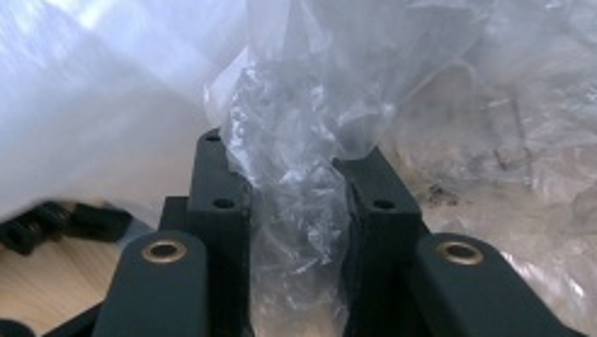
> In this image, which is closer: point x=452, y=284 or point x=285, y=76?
Point x=452, y=284
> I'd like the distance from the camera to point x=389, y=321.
84 mm
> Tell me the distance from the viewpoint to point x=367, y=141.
96 mm
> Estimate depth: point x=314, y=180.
89 mm
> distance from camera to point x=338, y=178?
89 mm
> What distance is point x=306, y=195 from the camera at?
88 mm
